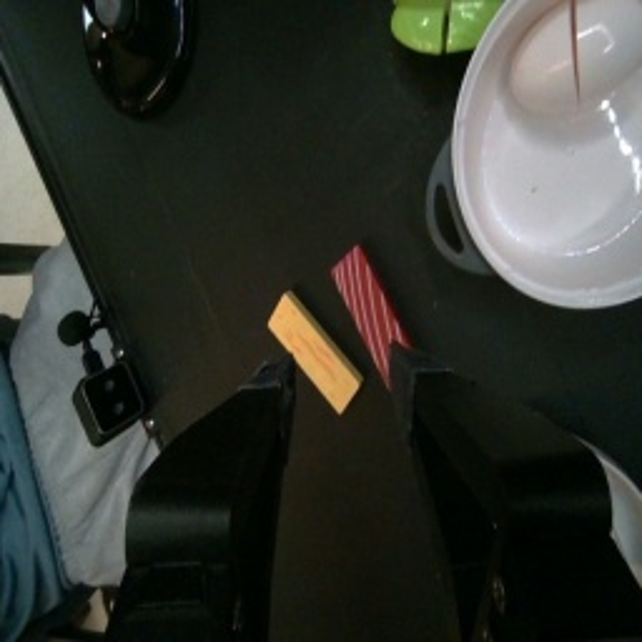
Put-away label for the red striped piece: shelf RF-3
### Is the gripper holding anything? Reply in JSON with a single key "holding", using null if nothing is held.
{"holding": null}

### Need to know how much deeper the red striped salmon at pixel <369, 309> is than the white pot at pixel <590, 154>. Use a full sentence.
From the viewpoint, the red striped salmon at pixel <369, 309> is farther than the white pot at pixel <590, 154> by approximately 2 in.

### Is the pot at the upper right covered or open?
The pot is open, with no lid on it.

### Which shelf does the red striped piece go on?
Shelf RF-3

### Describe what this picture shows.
A black gripper reaches over a dark table with small toy-like food pieces and a pale pot on it, while a small camera-like device sits near the table's edge.

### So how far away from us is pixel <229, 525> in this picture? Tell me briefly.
The range from the camera to pixel <229, 525> is 3 in.

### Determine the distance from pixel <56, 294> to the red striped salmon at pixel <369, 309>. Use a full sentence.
A string stretched from pixel <56, 294> to the red striped salmon at pixel <369, 309> would measure 20 in.

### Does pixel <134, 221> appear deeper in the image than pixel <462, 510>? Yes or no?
Yes.

